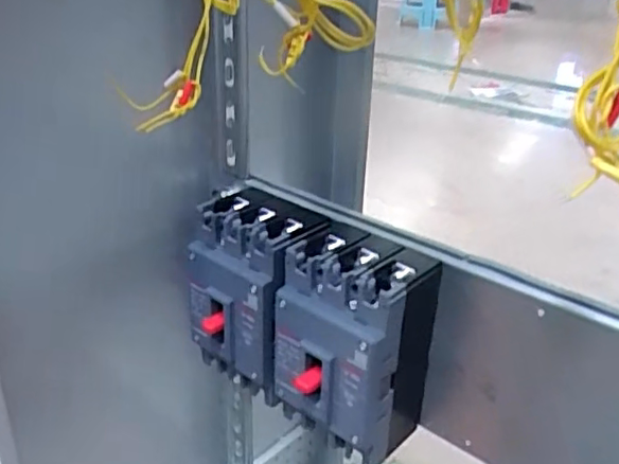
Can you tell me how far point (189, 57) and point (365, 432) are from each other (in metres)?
0.24

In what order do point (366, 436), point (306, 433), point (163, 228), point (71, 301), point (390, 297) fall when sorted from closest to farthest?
point (390, 297) < point (366, 436) < point (163, 228) < point (71, 301) < point (306, 433)

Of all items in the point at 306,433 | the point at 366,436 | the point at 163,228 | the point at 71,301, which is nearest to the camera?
the point at 366,436

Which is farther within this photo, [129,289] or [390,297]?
[129,289]

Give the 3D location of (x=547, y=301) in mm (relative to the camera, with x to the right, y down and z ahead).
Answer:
(125, 37, 341)

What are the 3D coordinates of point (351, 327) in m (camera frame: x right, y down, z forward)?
(0.023, 0.054, 0.357)

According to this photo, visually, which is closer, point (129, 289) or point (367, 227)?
point (367, 227)

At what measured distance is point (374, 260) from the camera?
37.4 cm

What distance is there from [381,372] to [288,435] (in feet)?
1.28

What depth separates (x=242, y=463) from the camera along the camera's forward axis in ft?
2.03

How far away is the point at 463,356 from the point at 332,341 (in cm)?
8.4

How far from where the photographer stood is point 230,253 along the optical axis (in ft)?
1.36

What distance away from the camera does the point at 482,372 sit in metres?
0.39

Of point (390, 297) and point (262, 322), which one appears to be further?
point (262, 322)

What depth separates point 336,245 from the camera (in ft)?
1.29

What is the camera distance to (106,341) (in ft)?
2.16

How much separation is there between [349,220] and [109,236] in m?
0.30

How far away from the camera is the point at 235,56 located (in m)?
0.45

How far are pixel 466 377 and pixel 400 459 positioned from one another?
0.67m

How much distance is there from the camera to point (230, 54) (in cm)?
45.2

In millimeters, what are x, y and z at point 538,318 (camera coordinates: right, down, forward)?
(123, 46, 347)

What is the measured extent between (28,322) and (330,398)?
0.43 meters

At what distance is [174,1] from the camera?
418 millimetres
